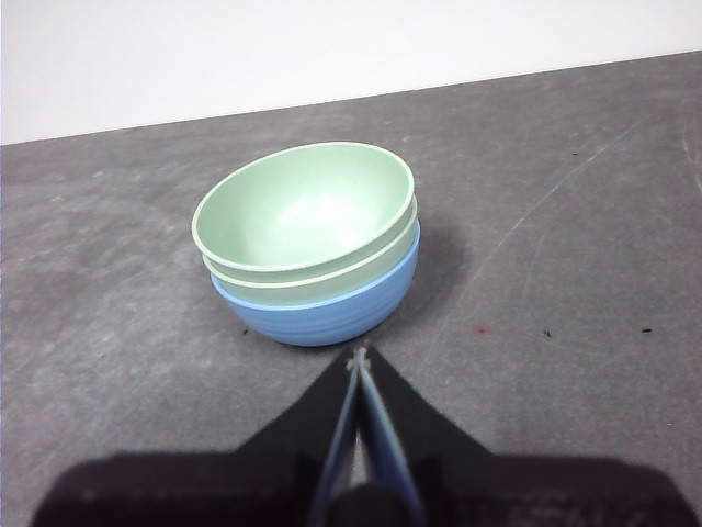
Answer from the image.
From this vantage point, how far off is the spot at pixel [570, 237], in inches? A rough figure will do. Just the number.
14
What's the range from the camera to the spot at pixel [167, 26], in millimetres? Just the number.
737
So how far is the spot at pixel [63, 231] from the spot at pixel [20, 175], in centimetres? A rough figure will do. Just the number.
28
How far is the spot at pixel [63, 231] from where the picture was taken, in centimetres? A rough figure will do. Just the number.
53
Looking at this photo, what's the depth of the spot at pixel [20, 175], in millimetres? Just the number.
731
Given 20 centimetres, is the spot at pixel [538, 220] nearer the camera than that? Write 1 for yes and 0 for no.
0
